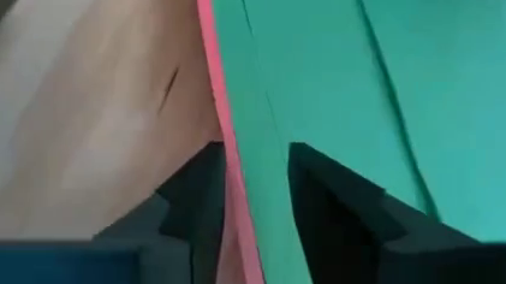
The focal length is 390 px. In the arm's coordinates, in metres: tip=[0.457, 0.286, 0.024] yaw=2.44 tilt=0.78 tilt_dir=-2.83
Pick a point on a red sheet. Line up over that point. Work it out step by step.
Red sheet: at (224, 120)
Where the gripper would land: (209, 174)
Gap right in the image ≈ 0.004 m
Gap up in the image ≈ 0.019 m
Image right, in the arm's axes = (cos(yaw), sin(yaw)) = (cos(2.44), sin(2.44)) = (-0.764, 0.645)
Image up, in the arm's axes = (-sin(yaw), cos(yaw)) = (-0.645, -0.764)
Move = gap right × image right + gap up × image up = 0.004 × (-0.764, 0.645) + 0.019 × (-0.645, -0.764) = (-0.015, -0.012) m
Target = tip + move = (0.457, 0.286) + (-0.015, -0.012) = (0.442, 0.274) m
Length of the move = √((-0.015)² + (-0.012)²) = 0.019 m
Lined up before the move (within 0.02 m)? 0.019 < 0.02, so yes
